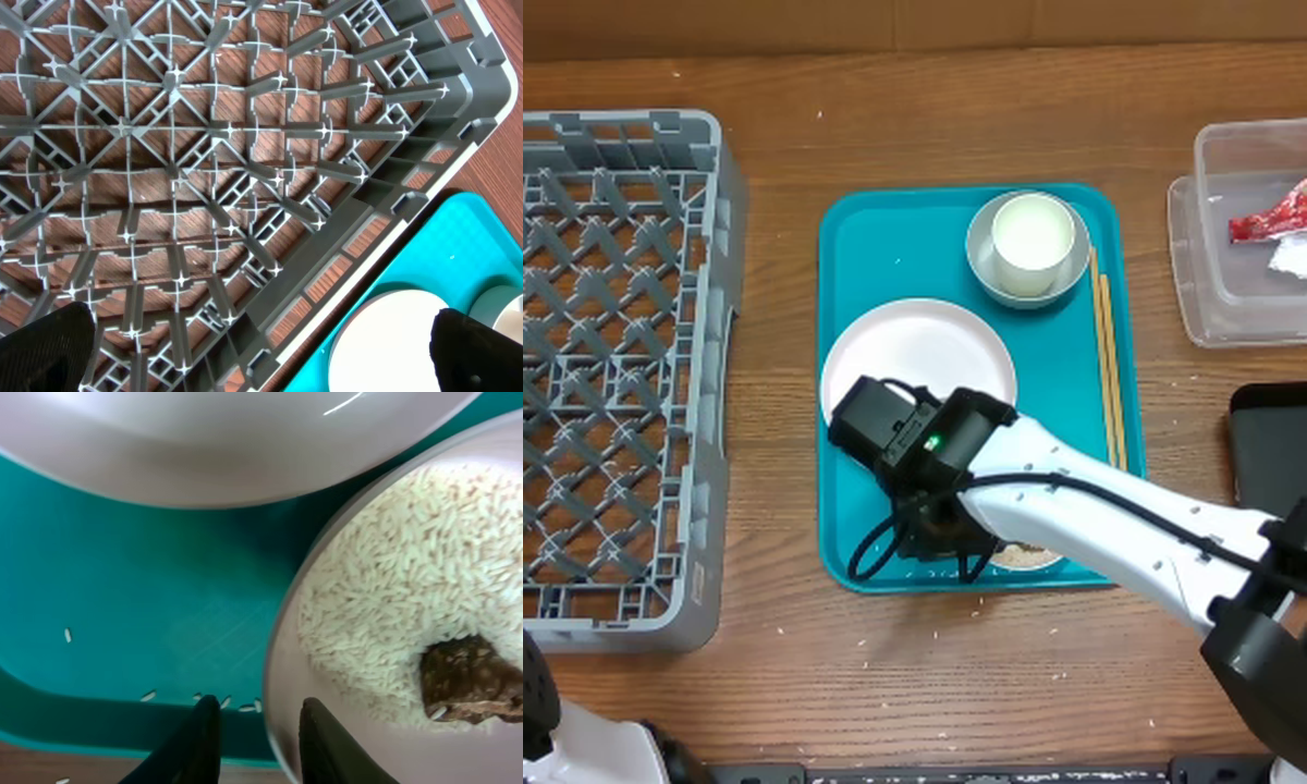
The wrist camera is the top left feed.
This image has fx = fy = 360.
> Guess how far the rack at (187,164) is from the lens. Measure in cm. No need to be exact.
about 33cm
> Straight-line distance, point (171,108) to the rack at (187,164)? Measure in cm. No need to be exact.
about 5cm
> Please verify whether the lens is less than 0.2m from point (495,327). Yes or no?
no
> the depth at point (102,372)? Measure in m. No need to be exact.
about 0.34m
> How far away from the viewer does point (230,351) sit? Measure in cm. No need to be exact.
about 34cm
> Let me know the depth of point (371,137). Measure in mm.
about 350mm
